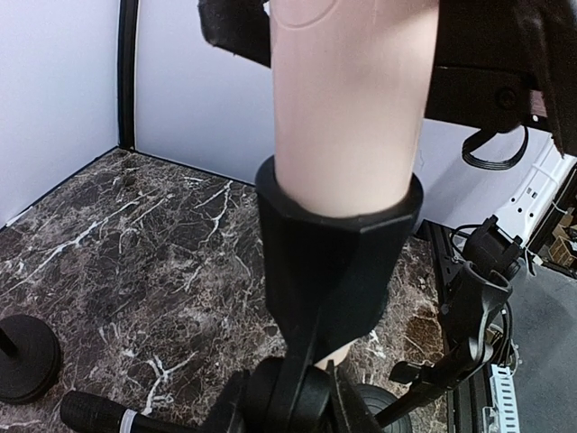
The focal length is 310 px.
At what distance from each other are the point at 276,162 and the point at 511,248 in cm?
40.2

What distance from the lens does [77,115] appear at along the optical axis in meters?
0.510

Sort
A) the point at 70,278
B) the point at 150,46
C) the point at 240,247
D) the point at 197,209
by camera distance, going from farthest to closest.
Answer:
the point at 150,46 > the point at 197,209 > the point at 240,247 > the point at 70,278

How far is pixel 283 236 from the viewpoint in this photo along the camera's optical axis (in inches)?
2.54

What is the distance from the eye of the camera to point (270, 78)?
0.547m

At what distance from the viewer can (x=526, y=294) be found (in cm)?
47.7

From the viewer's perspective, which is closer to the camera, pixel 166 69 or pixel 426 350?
pixel 426 350

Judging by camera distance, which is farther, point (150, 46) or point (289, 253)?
point (150, 46)

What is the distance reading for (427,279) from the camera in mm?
475

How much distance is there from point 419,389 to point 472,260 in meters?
0.262

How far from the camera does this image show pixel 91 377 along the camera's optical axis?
25.5 centimetres

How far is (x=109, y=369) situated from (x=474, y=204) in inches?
27.53

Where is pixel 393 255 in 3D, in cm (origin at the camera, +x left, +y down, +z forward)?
(-2.4, 0.8, 6.4)

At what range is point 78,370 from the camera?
0.256 m

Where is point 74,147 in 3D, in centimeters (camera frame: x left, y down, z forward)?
(42.9, -14.5, 53.2)

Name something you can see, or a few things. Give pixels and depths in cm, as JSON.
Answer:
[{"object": "black clip", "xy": [338, 244], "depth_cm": 5.9}]

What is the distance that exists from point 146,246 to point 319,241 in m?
0.416

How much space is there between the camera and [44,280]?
1.076 feet
